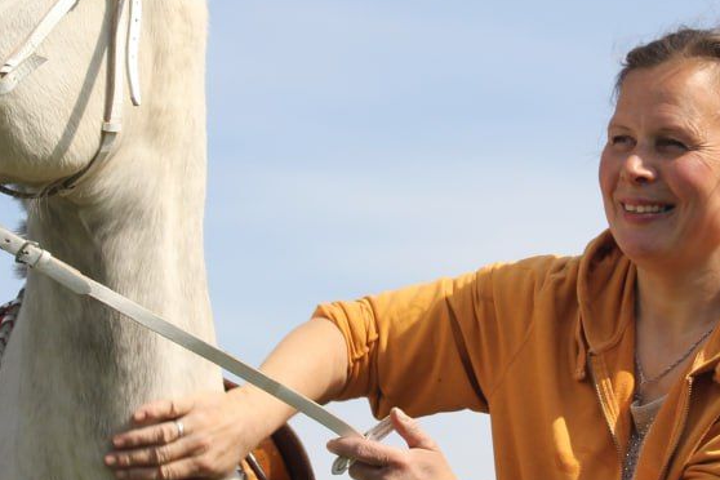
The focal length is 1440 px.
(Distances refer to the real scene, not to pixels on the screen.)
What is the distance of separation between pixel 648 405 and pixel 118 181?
119 centimetres

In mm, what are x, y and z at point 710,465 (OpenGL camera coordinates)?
(656, -420, -2729)

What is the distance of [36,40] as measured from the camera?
8.74ft

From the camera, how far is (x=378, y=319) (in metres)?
3.43

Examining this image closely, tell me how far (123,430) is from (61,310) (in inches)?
10.4

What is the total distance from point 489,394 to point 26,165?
1.24 meters

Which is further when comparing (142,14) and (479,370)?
(479,370)

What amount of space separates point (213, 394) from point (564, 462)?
0.74 meters

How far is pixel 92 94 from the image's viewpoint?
9.06ft

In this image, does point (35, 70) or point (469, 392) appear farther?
point (469, 392)

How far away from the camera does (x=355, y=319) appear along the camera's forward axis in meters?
3.39

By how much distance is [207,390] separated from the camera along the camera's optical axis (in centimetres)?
290

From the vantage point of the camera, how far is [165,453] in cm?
274

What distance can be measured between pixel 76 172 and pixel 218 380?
1.74 feet

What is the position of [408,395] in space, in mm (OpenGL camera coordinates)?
(115, -367, -3453)

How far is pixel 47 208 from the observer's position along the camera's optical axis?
114 inches

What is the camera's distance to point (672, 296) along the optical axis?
315cm

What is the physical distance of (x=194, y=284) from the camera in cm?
295

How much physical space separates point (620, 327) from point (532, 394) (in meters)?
0.24

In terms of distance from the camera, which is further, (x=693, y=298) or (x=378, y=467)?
(x=693, y=298)

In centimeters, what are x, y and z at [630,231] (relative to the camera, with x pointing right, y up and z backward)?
(57, 2, -307)
